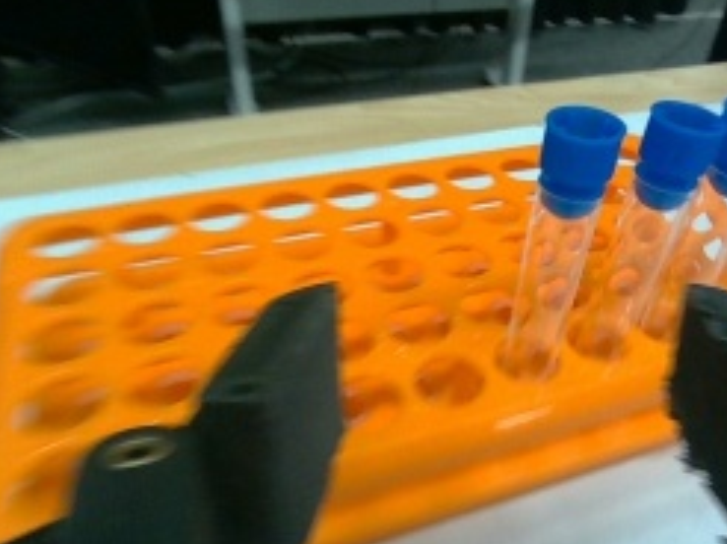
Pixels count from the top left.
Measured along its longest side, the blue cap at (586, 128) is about 24 mm.
